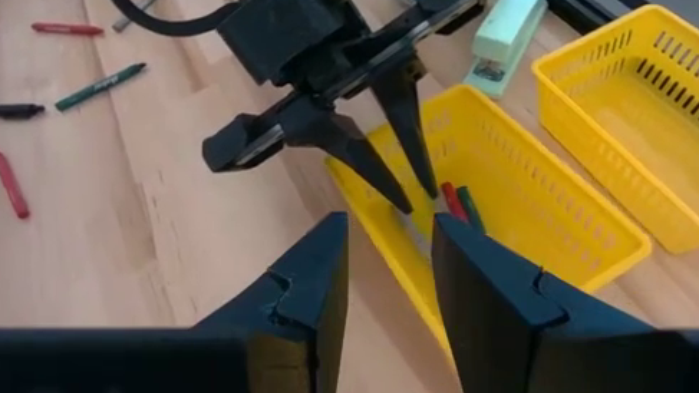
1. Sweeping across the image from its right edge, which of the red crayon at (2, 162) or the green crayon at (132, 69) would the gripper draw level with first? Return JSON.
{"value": "the green crayon"}
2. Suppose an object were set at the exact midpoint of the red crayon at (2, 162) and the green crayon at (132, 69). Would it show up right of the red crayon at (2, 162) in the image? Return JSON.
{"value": "yes"}
